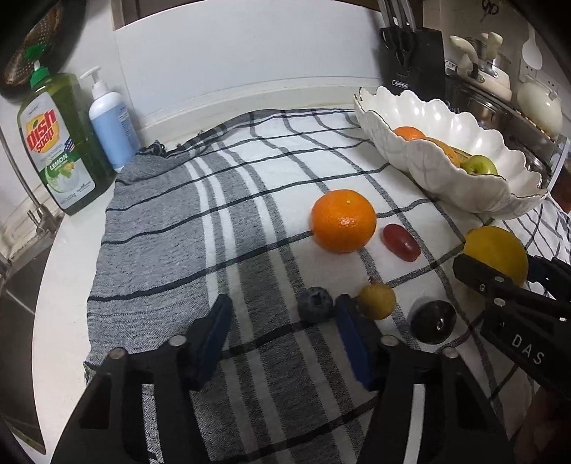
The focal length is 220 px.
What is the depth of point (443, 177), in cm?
14.1
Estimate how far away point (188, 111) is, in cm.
30.1
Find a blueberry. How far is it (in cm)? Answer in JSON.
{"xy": [316, 305], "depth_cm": 11.9}
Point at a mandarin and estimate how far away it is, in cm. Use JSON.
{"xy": [343, 221], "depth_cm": 13.5}
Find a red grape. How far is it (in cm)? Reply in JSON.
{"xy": [400, 243], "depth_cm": 14.1}
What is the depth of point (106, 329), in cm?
11.7
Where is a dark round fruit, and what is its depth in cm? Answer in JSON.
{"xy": [433, 321], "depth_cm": 9.8}
